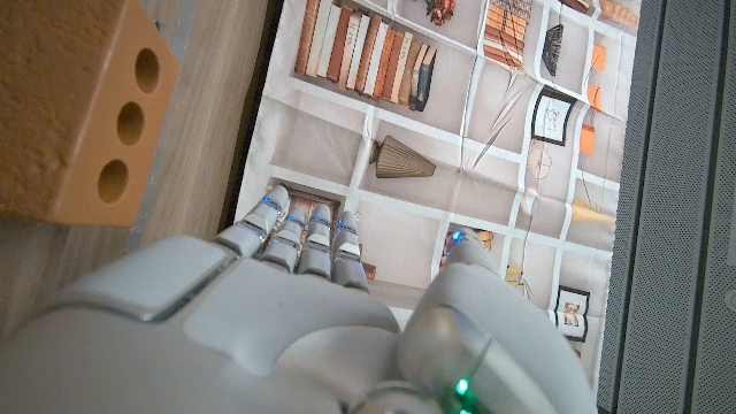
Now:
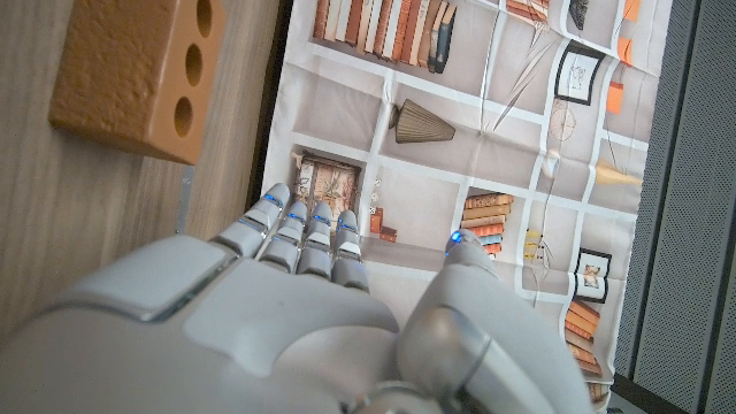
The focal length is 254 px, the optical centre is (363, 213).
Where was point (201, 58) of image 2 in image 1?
[142, 114]
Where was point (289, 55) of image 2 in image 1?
[268, 89]
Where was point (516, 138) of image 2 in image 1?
[495, 176]
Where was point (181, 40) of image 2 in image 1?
[110, 102]
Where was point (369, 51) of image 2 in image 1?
[351, 87]
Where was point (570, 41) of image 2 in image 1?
[544, 86]
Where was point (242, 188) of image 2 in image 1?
[211, 220]
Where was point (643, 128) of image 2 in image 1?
[614, 169]
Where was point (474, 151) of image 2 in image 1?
[454, 187]
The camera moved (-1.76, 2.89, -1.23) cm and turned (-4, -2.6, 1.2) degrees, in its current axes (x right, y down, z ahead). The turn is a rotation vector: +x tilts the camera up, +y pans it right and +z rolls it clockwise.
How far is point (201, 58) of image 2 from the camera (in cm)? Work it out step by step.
Match in image 1: (142, 114)
Lens distortion: small, but non-square pixels can throw off triangulation
Depth by eye ≈ 15.1 cm
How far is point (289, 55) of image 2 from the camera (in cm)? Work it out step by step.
Match in image 1: (268, 89)
Lens distortion: small, but non-square pixels can throw off triangulation
Depth by eye ≈ 43.0 cm
